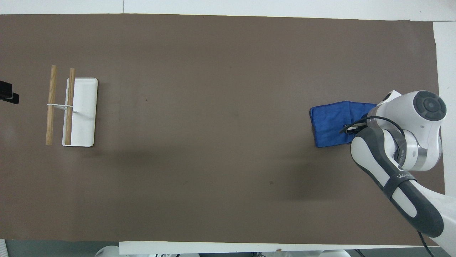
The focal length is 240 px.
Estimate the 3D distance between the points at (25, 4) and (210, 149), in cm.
85.8
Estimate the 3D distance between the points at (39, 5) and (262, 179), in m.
1.02
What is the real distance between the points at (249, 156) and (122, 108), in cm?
47.1
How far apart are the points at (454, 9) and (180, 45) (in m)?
1.00
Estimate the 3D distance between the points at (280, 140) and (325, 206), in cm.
27.1
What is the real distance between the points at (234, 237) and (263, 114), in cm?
42.9
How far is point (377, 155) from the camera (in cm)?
51.4
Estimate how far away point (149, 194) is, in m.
0.83
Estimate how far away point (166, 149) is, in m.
0.85
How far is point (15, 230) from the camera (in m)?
0.81
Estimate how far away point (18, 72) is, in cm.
87.7
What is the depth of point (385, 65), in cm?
87.6
